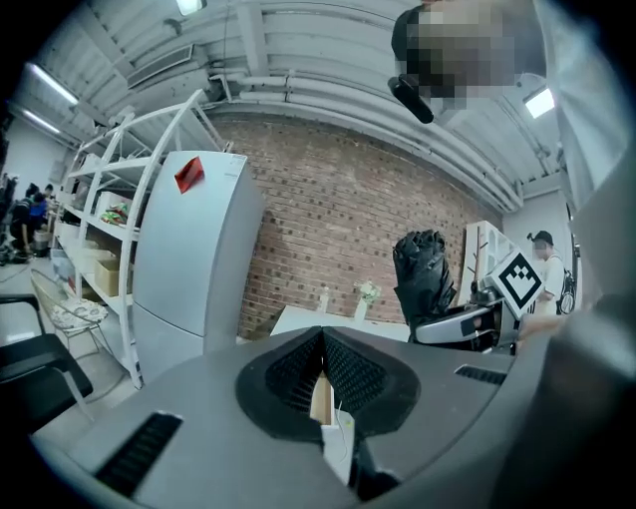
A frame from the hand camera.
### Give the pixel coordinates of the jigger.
jigger not found

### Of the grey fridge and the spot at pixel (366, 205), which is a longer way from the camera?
the spot at pixel (366, 205)

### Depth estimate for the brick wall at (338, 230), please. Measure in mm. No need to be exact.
1205 millimeters

